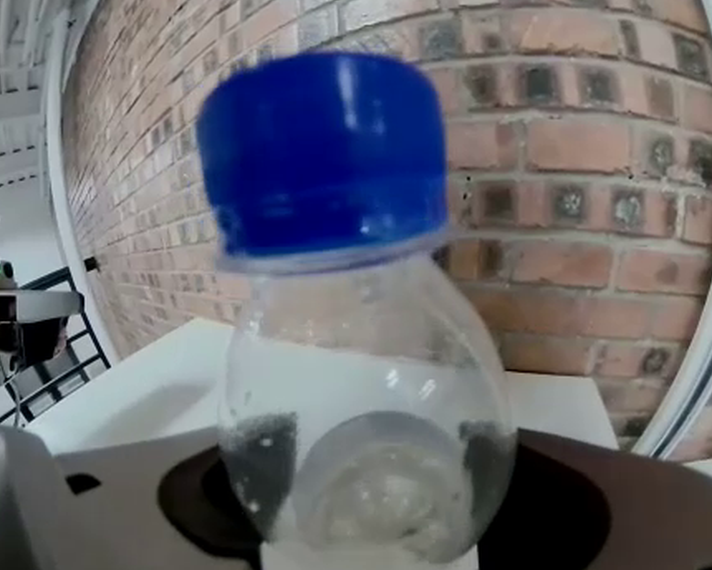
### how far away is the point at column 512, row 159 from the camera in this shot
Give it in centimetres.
20.8 cm.

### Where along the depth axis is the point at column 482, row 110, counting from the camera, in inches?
8.0 in.

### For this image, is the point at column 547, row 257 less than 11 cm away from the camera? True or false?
False.

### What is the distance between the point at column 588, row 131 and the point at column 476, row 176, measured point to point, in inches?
4.9 in.

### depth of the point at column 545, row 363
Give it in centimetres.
25.7 cm.

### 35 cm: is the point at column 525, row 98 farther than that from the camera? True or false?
False.

